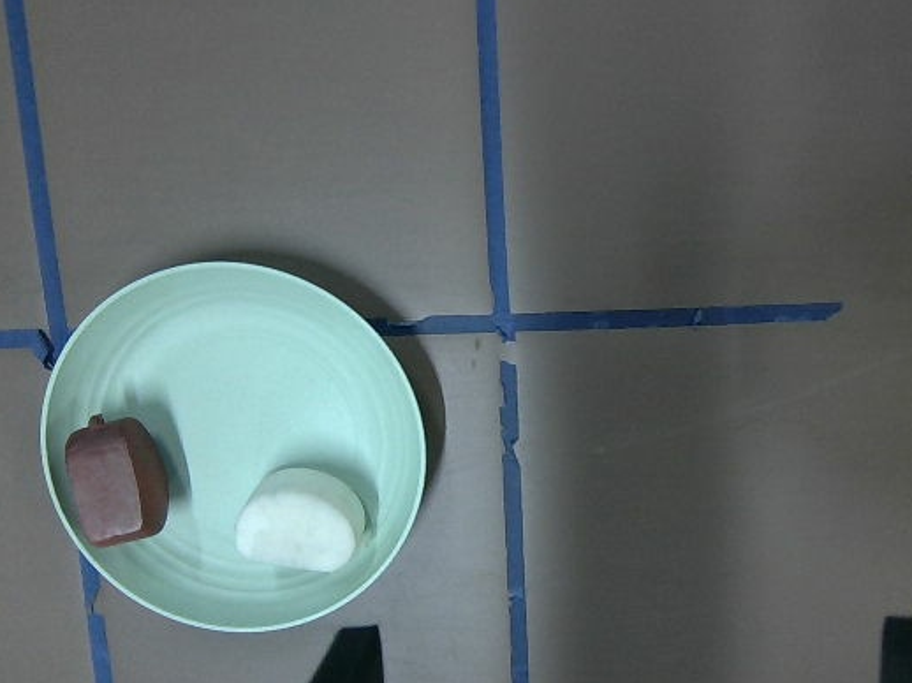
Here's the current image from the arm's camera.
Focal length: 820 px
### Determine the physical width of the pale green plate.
approx. 7.8 in

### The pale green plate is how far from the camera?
approx. 17.5 in

